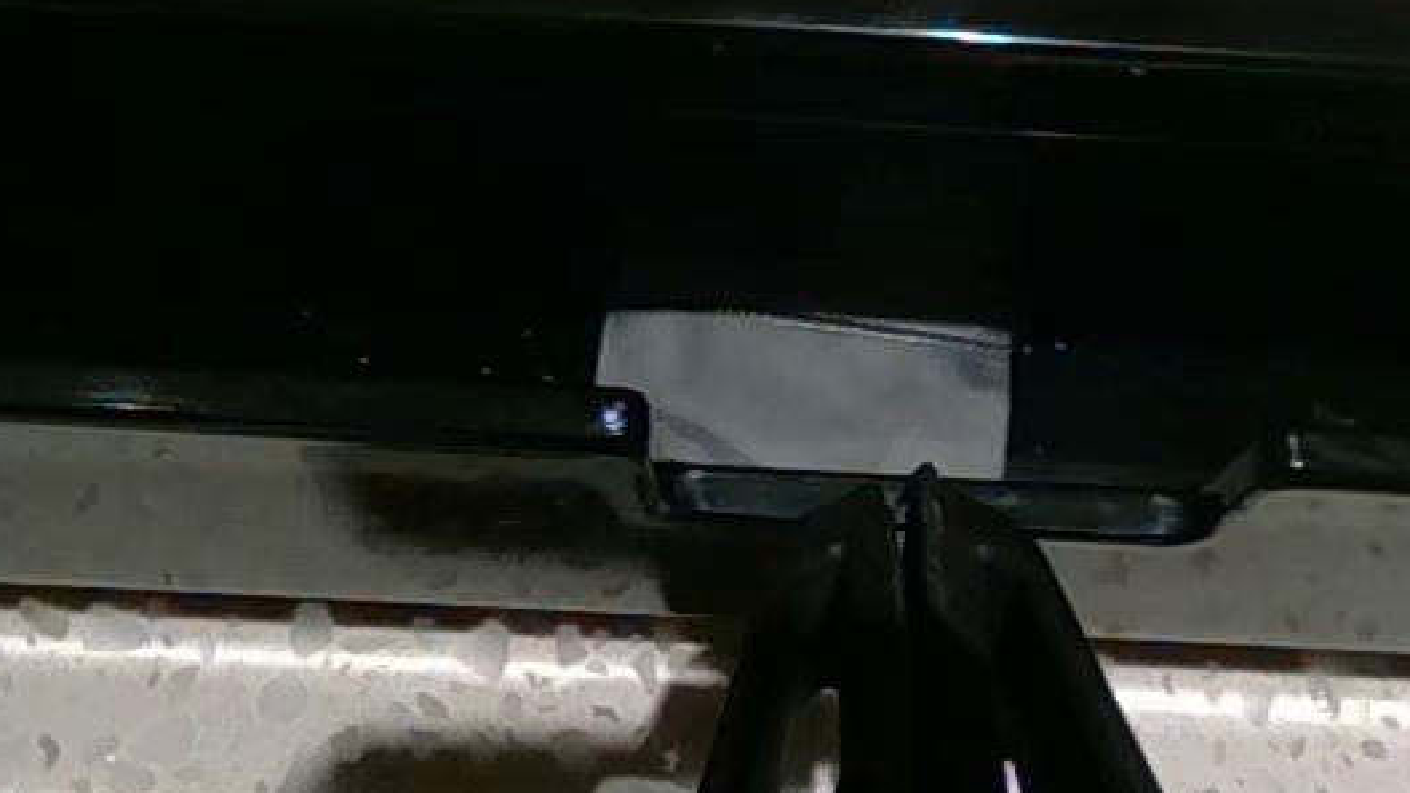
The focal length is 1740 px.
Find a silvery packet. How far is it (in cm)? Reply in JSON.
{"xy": [797, 391], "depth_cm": 16.0}
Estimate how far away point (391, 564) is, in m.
0.15
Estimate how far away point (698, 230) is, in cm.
14.3
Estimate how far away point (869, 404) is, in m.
0.16
